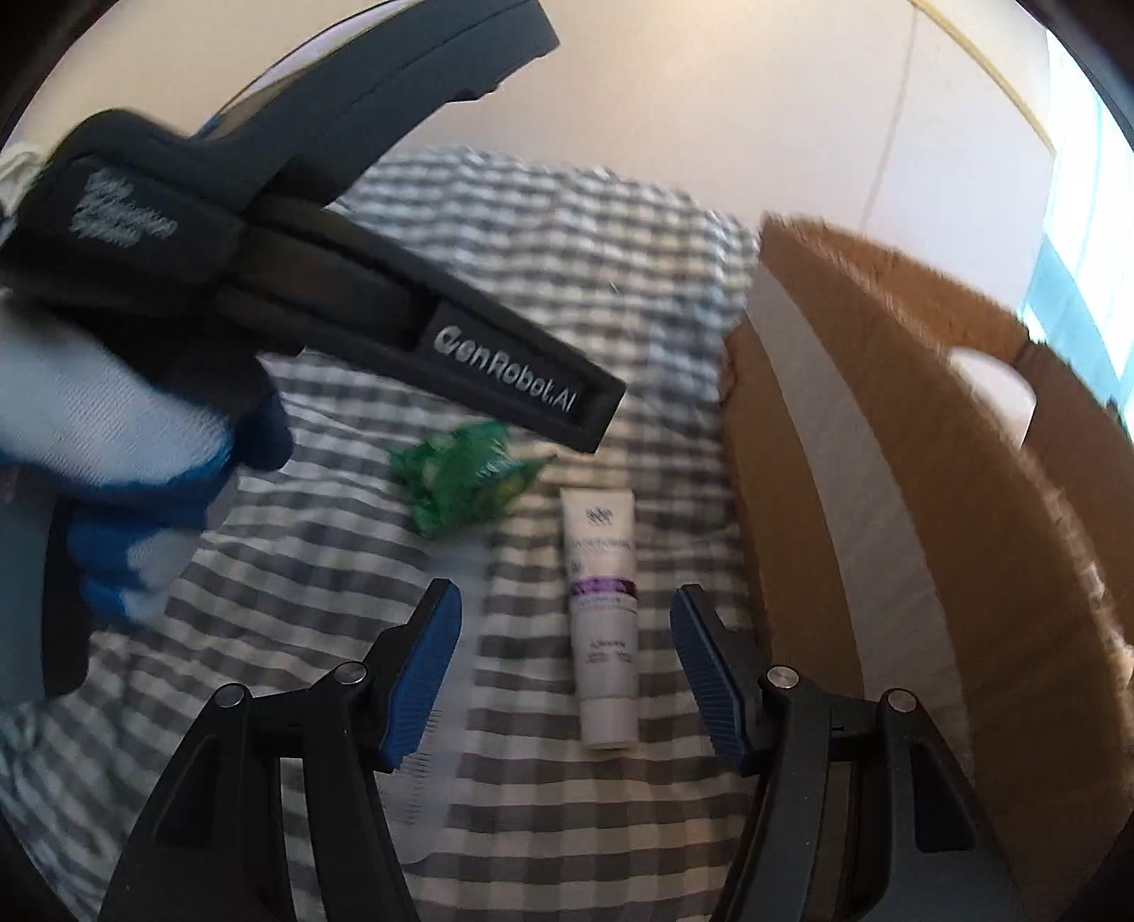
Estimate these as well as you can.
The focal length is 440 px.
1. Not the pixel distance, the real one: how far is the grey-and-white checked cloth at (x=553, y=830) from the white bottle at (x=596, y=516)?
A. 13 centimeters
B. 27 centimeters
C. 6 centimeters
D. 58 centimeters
A.
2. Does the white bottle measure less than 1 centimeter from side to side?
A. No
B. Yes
A.
